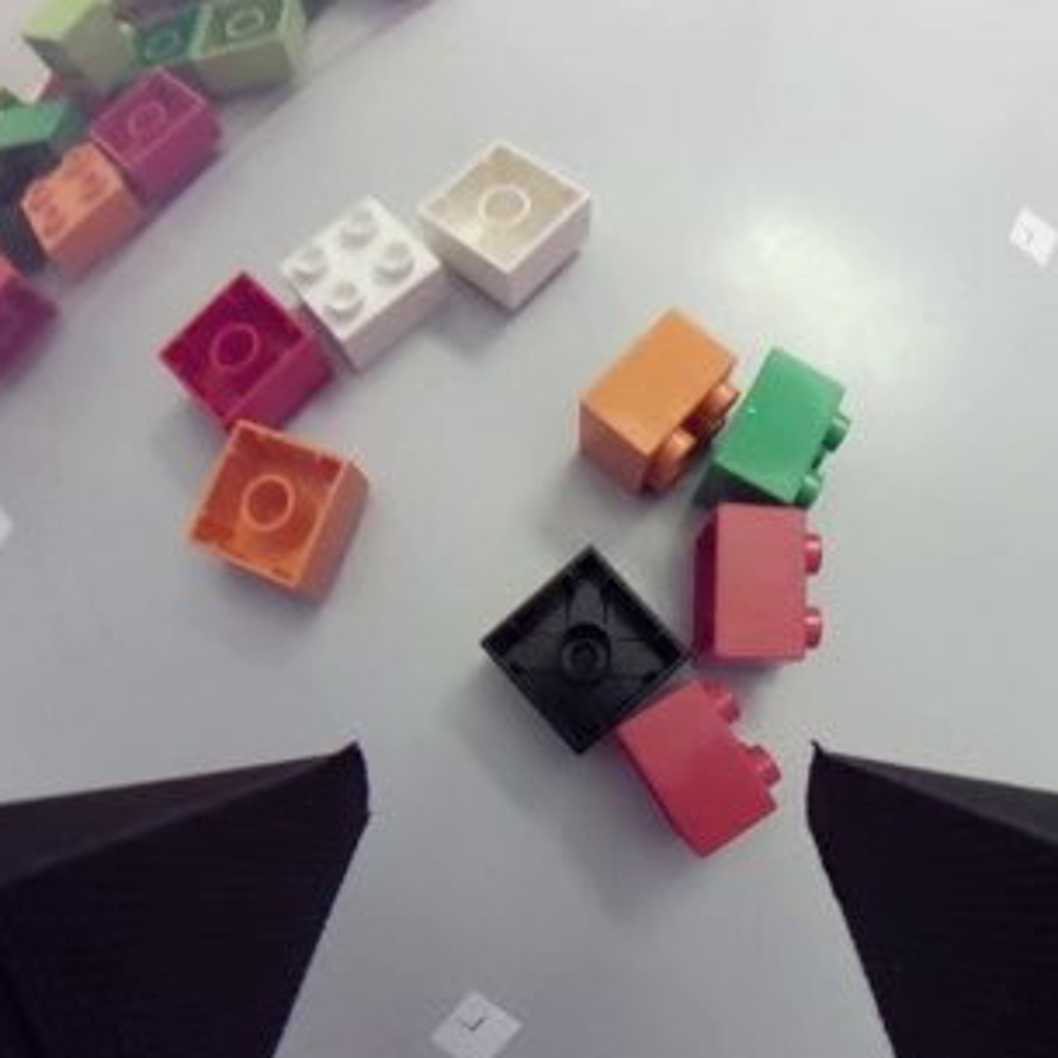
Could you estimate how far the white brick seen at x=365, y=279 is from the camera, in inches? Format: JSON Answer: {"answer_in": 7.1}
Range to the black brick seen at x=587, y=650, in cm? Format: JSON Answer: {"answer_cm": 16.6}
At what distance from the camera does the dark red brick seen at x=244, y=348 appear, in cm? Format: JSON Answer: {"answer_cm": 18.4}
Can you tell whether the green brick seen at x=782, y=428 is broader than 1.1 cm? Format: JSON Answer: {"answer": true}
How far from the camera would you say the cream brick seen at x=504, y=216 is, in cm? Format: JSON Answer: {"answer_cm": 19.0}
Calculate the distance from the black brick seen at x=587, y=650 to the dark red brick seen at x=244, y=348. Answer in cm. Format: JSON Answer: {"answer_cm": 11.6}
